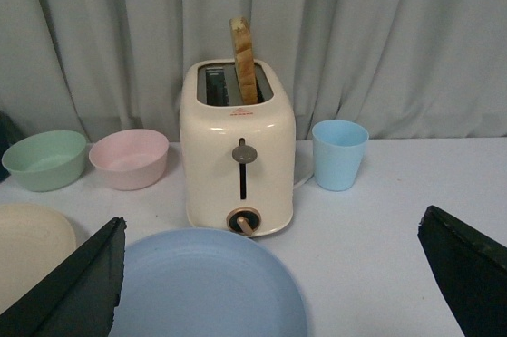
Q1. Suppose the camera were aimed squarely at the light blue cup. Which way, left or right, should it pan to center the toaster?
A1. left

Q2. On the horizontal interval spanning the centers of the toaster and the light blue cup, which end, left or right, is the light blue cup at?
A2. right

